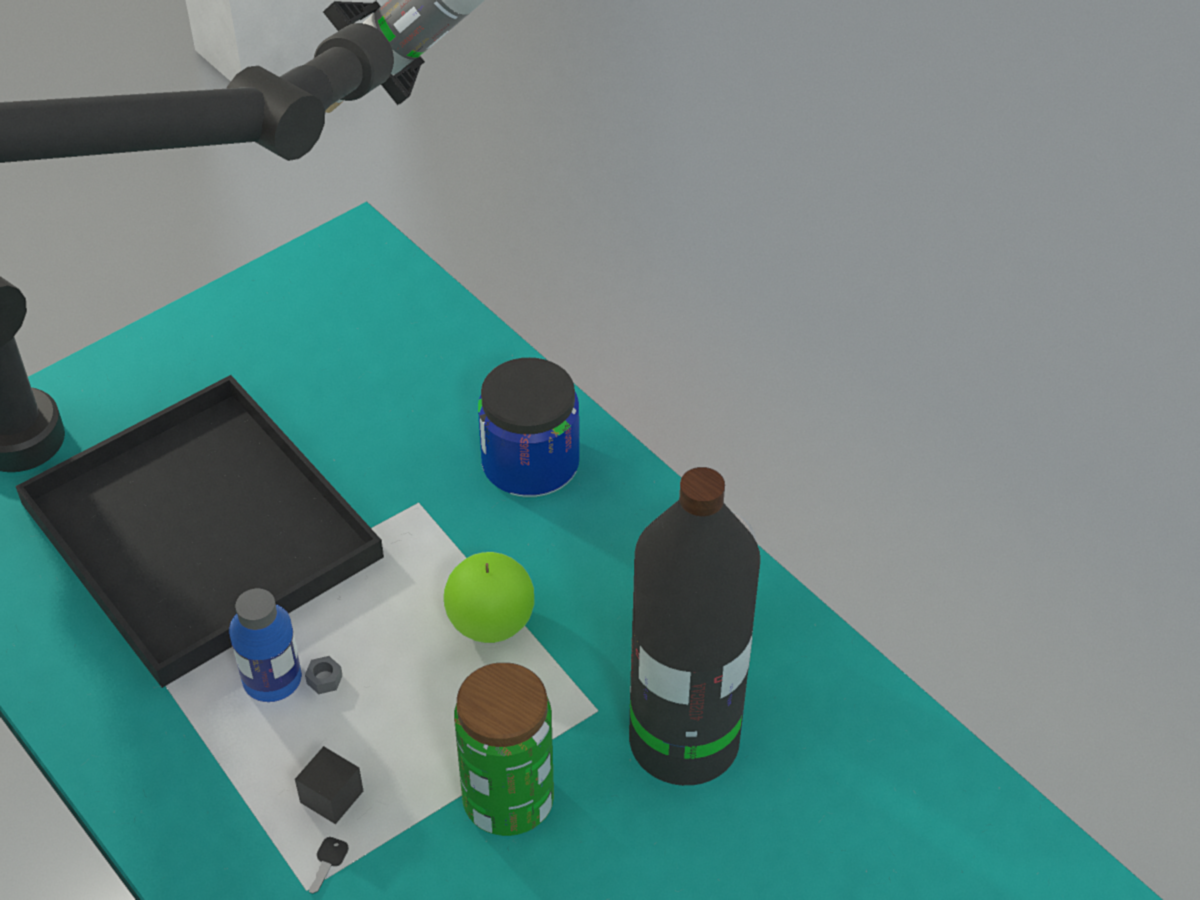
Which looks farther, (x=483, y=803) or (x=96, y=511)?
(x=96, y=511)

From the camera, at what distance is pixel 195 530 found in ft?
5.207

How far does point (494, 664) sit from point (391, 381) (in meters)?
0.452

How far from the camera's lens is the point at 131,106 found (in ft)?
4.825

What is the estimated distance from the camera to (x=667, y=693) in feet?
4.387

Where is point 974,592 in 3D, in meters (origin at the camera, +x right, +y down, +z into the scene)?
(0.548, 0.208, 2.690)

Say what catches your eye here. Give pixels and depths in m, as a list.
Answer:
- jar (505, 748): 1.305 m
- block (329, 785): 1.385 m

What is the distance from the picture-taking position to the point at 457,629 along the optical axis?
1493 mm

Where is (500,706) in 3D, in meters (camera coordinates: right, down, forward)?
(-0.071, 0.183, 1.308)

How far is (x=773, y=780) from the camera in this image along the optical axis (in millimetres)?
1430

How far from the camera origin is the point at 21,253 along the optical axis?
10.365ft

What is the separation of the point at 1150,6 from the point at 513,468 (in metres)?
2.533

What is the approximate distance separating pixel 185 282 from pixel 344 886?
1.918 meters

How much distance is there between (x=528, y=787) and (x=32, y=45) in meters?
2.642

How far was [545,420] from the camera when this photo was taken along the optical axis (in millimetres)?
1548

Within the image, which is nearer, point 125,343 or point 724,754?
point 724,754

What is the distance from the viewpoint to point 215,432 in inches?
65.43

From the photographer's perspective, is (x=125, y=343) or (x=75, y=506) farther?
(x=125, y=343)
